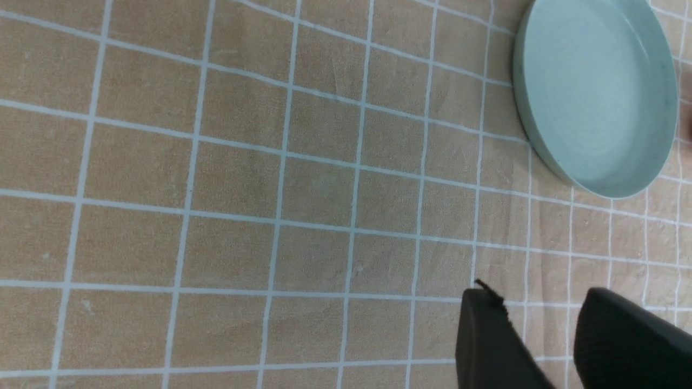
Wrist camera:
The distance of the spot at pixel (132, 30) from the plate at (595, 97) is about 35.5 cm.
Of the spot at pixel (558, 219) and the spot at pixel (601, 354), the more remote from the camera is the spot at pixel (558, 219).
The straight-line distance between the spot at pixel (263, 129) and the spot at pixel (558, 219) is 25.5 cm.
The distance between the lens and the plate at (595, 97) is 40.9 cm.
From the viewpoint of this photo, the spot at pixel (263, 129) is 26.7 cm away.
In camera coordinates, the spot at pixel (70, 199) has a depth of 21.9 cm.
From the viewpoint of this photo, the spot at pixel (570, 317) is 39.5 cm away.
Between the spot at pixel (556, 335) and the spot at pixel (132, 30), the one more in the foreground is the spot at pixel (132, 30).
